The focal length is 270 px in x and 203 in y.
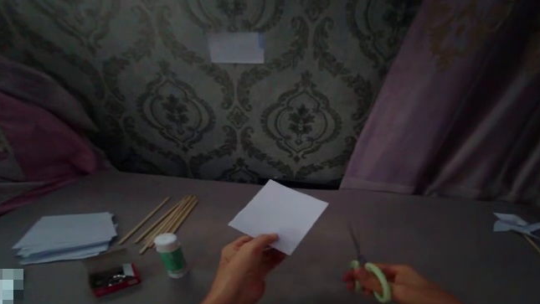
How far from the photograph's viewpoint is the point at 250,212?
352 millimetres

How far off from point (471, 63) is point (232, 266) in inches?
24.32

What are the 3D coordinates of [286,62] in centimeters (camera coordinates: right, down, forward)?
(4.5, -26.8, 71.4)

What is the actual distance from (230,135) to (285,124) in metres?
0.17

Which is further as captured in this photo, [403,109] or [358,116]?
[358,116]

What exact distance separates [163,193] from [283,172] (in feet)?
1.20

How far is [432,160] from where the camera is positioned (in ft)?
2.15

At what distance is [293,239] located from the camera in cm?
32.0

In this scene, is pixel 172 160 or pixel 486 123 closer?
pixel 486 123

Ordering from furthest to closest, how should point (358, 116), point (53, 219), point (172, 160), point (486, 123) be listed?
point (172, 160) → point (358, 116) → point (486, 123) → point (53, 219)

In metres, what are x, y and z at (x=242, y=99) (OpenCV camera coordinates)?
(-0.068, -0.173, 0.783)

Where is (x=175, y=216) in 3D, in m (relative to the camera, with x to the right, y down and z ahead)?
(-0.197, 0.180, 0.557)

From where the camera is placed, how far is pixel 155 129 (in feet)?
2.92

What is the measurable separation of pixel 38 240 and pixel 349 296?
0.53 metres

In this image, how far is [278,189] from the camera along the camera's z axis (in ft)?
1.19

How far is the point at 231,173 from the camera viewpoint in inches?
36.25

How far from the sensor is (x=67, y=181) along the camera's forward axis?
70.9 centimetres

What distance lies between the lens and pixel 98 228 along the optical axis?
1.666 feet

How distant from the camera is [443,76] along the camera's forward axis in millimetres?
548

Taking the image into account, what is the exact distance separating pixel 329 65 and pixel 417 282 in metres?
0.64

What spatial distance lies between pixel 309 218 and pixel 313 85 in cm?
51.2

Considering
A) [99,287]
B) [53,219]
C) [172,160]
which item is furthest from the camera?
[172,160]

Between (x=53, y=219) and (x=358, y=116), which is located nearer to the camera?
(x=53, y=219)
